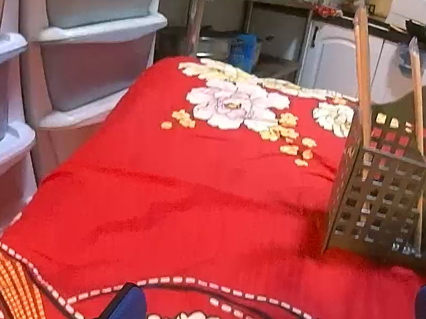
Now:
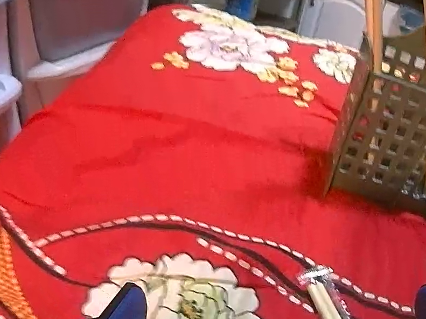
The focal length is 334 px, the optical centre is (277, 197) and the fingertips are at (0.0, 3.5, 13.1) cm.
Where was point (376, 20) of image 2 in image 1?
[365, 92]
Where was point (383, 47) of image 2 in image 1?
[373, 117]
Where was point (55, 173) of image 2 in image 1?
[77, 234]
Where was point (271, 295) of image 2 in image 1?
out of view
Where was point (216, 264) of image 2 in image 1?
out of view
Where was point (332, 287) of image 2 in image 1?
out of view
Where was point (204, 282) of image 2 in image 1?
out of view
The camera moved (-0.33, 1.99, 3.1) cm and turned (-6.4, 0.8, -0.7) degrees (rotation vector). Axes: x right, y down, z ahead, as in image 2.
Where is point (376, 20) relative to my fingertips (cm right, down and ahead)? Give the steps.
Match in image 1: (365, 92)
Lens distortion: too large to triangulate
Depth ~ 18.5 cm
Right of the camera ~ 6.3 cm
Down from the camera ~ -11.4 cm
Offset = (right, down, depth) - fingertips = (6.3, -11.4, 18.5) - (0.0, 3.5, 13.1) = (6.3, -14.9, 5.4) cm
Between the fingers? no
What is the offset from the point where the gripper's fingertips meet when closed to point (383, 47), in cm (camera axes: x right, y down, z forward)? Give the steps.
Match in image 1: (373, 117)
Lens distortion: too large to triangulate
Depth ~ 25.4 cm
Right of the camera ~ 9.0 cm
Down from the camera ~ -12.9 cm
Offset = (right, down, depth) - fingertips = (9.0, -12.9, 25.4) - (0.0, 3.5, 13.1) = (9.0, -16.4, 12.3) cm
Between the fingers? no
